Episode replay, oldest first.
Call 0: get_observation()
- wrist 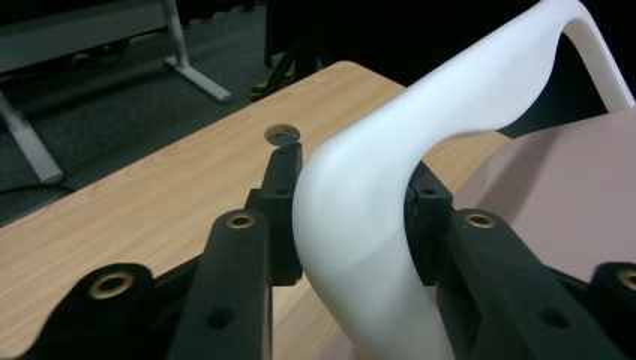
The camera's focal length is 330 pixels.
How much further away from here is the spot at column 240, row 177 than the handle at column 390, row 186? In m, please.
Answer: 0.31 m.
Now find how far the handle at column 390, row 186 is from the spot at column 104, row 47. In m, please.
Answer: 2.12 m.
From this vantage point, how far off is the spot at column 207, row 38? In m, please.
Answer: 2.02 m.
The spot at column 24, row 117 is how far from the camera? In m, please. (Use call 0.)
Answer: 1.32 m.
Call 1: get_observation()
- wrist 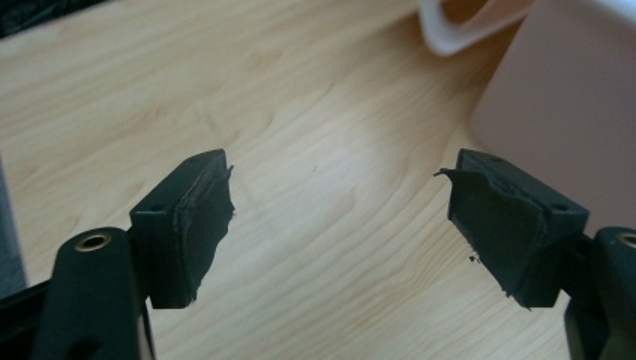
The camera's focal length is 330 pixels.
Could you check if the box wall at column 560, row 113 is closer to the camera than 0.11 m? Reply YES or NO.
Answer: NO.
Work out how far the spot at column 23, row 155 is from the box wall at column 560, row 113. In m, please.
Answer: 0.39 m.
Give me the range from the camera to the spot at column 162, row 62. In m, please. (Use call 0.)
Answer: 1.78 m.
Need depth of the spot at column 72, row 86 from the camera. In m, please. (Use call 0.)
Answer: 1.57 m.
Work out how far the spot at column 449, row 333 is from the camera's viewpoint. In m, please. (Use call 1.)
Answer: 0.20 m.
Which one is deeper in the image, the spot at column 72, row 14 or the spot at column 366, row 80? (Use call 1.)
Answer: The spot at column 72, row 14.
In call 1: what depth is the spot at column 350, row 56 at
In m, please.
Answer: 0.31 m.
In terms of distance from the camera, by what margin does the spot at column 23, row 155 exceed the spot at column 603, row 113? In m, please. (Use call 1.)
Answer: 0.10 m.
